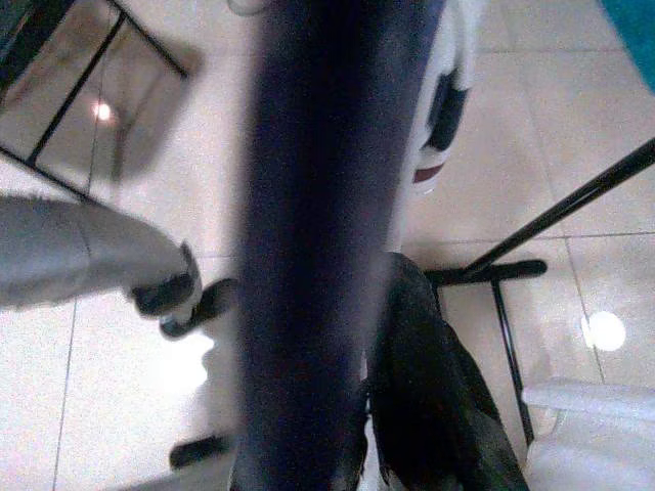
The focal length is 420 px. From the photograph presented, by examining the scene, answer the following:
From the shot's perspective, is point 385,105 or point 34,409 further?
point 34,409

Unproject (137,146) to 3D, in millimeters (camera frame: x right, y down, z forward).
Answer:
(-425, -206, 914)

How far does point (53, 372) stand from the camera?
792mm

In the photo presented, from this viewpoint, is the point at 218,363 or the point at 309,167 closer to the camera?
the point at 309,167

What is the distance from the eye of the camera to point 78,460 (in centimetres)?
73.0

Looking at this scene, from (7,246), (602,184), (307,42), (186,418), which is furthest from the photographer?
(186,418)

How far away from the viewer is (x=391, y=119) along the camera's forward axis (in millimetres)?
88

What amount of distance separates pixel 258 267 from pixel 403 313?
3.4 cm

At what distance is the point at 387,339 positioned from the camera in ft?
0.29

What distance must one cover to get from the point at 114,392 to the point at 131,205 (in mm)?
376

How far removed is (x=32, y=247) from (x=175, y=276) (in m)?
0.21

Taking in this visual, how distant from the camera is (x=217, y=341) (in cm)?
81.3

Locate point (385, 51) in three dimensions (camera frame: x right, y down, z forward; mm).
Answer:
(12, -38, 82)

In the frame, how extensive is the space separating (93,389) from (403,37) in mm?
899

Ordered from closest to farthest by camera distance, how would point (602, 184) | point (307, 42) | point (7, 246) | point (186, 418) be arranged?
point (307, 42) → point (7, 246) → point (602, 184) → point (186, 418)

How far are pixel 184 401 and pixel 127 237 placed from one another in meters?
0.45

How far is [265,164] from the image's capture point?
0.08m

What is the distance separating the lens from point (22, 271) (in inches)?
12.70

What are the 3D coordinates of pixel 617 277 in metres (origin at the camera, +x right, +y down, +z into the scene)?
(0.639, 0.087, 0.893)

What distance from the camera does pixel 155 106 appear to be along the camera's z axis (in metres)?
0.95

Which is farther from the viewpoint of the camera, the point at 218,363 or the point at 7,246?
the point at 218,363

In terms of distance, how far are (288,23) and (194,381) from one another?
0.81 meters

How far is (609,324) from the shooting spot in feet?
2.83
